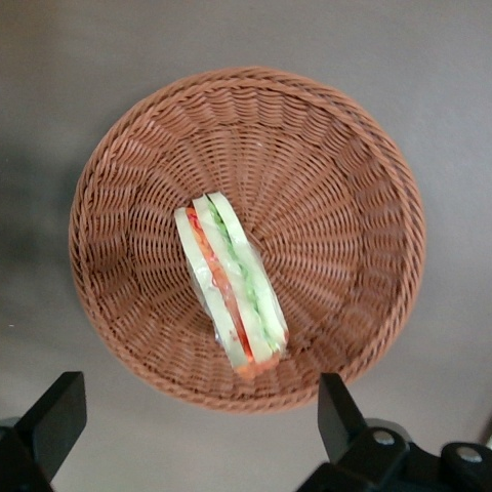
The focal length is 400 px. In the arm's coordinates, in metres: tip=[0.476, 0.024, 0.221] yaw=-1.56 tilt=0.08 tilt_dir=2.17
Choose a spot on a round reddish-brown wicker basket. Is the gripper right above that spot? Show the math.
Round reddish-brown wicker basket: at (334, 173)
Going straight down, the gripper lands at: (229, 282)
Gap right in the image ≈ 0.088 m
Gap up in the image ≈ 0.078 m
Image right, in the arm's axes = (cos(yaw), sin(yaw)) = (cos(-1.56), sin(-1.56)) = (0.011, -1.000)
Image up, in the arm's axes = (-sin(yaw), cos(yaw)) = (1.000, 0.011)
Move = gap right * image right + gap up * image up = 0.088 * (0.011, -1.000) + 0.078 * (1.000, 0.011) = (0.079, -0.087) m
Target = tip + move = (0.476, 0.024) + (0.079, -0.087) = (0.555, -0.063) m
Length of the move = sqrt(0.079^2 + (-0.087)^2) = 0.118 m
Lined up (within 0.02 m)? 0.118 >= 0.02, so no
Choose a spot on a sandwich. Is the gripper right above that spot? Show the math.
Sandwich: at (232, 292)
Going straight down, the gripper lands at: (229, 282)
Gap right in the image ≈ 0.002 m
Gap up in the image ≈ -0.006 m
Image right, in the arm's axes = (cos(yaw), sin(yaw)) = (cos(-1.56), sin(-1.56)) = (0.011, -1.000)
Image up, in the arm's axes = (-sin(yaw), cos(yaw)) = (1.000, 0.011)
Move = gap right * image right + gap up * image up = 0.002 * (0.011, -1.000) + (-0.006) * (1.000, 0.011) = (-0.006, -0.002) m
Target = tip + move = (0.476, 0.024) + (-0.006, -0.002) = (0.470, 0.022) m
Length of the move = sqrt((-0.006)^2 + (-0.002)^2) = 0.006 m
Lined up (within 0.02 m)? 0.006 < 0.02, so yes
